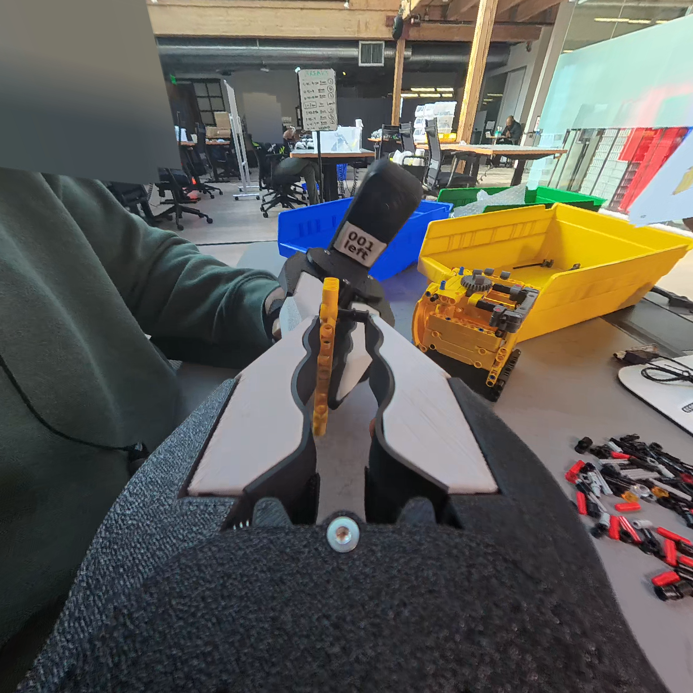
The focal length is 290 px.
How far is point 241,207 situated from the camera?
428.7cm

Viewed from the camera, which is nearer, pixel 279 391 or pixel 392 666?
pixel 392 666

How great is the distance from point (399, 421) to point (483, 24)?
5983 mm

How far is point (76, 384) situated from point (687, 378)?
53.8cm

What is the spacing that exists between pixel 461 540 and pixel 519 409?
0.918 ft

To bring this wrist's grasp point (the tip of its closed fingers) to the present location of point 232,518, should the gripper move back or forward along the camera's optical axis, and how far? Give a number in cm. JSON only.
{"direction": "back", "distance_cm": 9.5}

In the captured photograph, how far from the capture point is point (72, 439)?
181 mm

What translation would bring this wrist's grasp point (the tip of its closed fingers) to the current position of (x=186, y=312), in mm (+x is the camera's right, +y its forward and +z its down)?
(-186, 184, -25)

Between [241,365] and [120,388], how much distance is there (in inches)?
4.85

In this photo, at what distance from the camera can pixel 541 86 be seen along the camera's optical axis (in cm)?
463.8

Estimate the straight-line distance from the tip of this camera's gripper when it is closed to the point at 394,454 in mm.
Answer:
93

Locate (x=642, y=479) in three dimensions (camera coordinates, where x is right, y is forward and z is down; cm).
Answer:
(22.9, 22.5, 10.3)

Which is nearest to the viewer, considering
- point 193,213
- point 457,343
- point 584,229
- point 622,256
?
point 457,343

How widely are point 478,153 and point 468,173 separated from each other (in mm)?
757

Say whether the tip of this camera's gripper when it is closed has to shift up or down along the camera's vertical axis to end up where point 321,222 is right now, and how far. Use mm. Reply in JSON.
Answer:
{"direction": "up", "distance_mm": 249}

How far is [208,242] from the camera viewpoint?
3.040 meters

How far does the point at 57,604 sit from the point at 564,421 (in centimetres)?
38.9

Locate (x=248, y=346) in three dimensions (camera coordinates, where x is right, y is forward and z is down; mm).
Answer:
(-117, 350, 0)

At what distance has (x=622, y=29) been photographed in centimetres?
362.1

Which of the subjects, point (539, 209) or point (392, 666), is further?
point (539, 209)

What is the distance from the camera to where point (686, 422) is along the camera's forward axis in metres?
0.265

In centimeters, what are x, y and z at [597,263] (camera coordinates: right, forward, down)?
(42.1, 48.8, -14.0)

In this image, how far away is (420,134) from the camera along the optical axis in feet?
14.347

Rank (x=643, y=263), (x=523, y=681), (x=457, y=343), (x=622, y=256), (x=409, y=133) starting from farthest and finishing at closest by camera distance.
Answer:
(x=409, y=133), (x=622, y=256), (x=643, y=263), (x=457, y=343), (x=523, y=681)

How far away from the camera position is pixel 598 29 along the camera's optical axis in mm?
3836

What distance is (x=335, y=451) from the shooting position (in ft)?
0.822
